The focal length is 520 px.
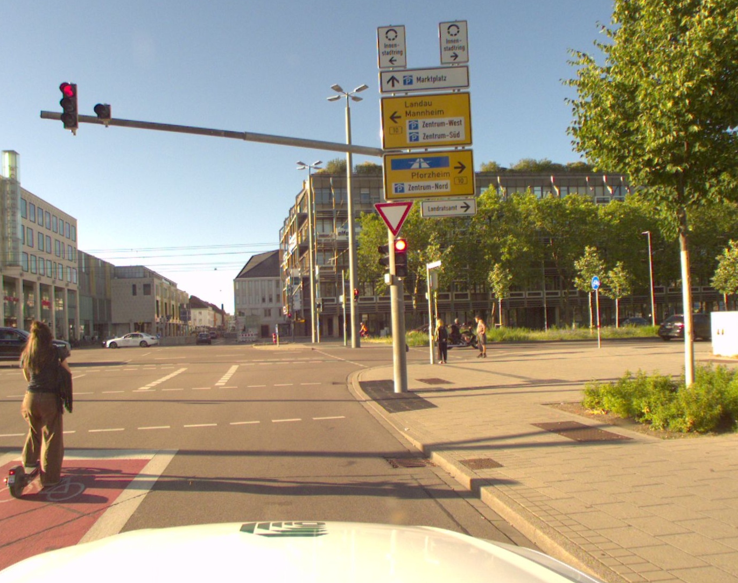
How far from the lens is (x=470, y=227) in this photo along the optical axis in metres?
61.6

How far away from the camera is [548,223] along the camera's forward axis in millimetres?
60590

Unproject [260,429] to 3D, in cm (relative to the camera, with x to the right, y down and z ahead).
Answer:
(-160, 198, 734)

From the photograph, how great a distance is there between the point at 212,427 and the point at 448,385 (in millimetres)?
6324

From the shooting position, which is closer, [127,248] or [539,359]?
[539,359]

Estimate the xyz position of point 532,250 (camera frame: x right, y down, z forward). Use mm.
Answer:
(17029, -4296, 61559)

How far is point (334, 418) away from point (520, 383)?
18.0ft

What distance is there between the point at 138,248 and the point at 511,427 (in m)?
30.0

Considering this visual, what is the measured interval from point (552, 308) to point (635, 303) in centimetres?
1058

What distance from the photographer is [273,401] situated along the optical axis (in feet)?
32.8

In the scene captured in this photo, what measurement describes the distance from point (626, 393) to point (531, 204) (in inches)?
2140

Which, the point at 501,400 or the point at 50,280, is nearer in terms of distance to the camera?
the point at 501,400

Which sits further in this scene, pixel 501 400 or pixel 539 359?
pixel 539 359

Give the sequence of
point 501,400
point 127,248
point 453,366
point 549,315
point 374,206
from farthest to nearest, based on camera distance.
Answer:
point 549,315 > point 127,248 > point 453,366 > point 374,206 > point 501,400

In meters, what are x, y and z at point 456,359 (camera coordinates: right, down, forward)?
(3.14, 2.63, 20.85)

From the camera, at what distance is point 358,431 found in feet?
24.4

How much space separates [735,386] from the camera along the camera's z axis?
730 centimetres

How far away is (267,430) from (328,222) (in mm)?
61820

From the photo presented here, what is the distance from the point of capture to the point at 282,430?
24.3 feet

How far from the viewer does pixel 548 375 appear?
1395cm

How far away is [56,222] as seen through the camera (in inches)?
2875

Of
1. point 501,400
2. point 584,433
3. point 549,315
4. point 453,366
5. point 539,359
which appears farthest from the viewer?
point 549,315

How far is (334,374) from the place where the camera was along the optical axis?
50.3 feet
